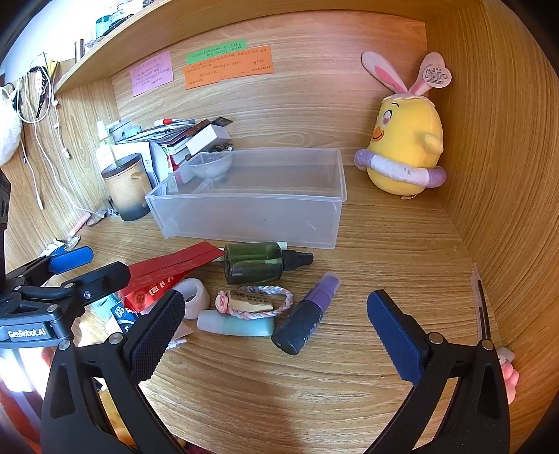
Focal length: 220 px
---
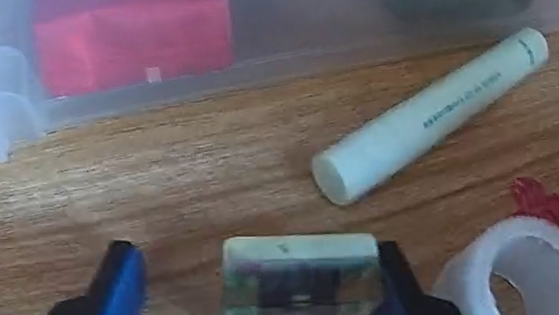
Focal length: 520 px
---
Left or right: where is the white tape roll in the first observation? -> left
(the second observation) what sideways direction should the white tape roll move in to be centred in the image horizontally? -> left
